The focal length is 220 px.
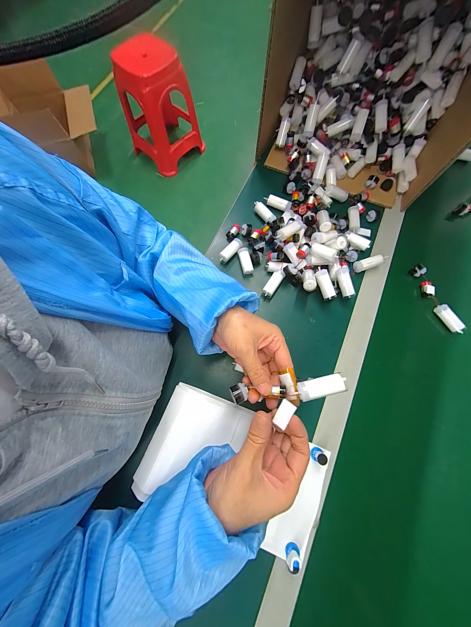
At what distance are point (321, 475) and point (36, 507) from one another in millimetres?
339

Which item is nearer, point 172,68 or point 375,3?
point 375,3

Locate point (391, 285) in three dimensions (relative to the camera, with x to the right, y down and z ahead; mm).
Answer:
(332, -60, 467)

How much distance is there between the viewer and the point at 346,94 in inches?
17.90

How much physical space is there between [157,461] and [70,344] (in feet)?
0.722

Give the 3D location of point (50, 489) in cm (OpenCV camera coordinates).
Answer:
(-16.2, 15.4, 19.2)

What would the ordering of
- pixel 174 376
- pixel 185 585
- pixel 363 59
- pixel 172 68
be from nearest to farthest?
pixel 185 585, pixel 174 376, pixel 363 59, pixel 172 68

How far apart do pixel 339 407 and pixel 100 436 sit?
33.7 cm

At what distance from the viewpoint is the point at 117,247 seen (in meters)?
0.267

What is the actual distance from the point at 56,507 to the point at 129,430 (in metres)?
0.078

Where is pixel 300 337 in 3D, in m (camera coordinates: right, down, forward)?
(0.116, 0.042, 0.393)

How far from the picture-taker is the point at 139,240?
31.8 centimetres

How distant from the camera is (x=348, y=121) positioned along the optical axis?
0.441 meters

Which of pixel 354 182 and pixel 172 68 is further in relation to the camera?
pixel 172 68

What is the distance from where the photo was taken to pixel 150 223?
33.0 centimetres

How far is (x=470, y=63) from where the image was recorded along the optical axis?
0.375 meters

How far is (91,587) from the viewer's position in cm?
21.9

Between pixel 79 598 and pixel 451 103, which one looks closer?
pixel 79 598

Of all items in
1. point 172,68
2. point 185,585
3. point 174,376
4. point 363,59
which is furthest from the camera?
point 172,68

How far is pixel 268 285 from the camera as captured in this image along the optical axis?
38.8 centimetres

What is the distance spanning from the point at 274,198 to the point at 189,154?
1372 mm

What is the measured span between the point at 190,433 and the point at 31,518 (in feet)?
0.586

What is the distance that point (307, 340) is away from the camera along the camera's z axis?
1.277 ft
